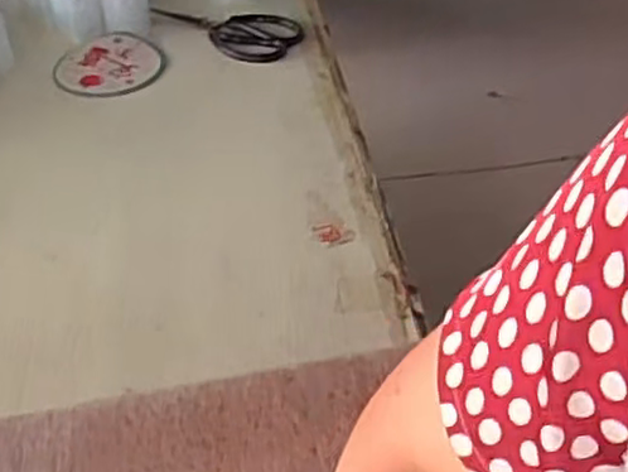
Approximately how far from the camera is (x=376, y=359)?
0.54m

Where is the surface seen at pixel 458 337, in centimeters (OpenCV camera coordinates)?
(5.4, 3.9, 32.5)

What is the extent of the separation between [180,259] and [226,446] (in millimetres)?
275

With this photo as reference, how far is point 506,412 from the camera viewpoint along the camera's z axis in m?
0.30

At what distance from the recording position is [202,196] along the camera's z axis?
31.68 inches

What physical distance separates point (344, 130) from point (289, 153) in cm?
7.2

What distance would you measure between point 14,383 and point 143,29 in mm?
570

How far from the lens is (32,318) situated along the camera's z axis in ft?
2.27

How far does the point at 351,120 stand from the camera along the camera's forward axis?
928 millimetres

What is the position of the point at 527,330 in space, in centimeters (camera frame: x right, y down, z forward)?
(7.1, 3.2, 28.7)

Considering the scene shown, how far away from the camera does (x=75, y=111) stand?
0.97 metres

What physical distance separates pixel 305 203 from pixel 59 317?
0.26 metres

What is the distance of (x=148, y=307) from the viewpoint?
690 millimetres

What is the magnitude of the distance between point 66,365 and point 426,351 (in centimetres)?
41.0

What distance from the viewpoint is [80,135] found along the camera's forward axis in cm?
93.1

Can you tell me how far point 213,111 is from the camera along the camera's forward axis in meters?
0.95

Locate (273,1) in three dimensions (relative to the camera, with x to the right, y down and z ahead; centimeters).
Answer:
(-5.9, -31.0, 111.2)
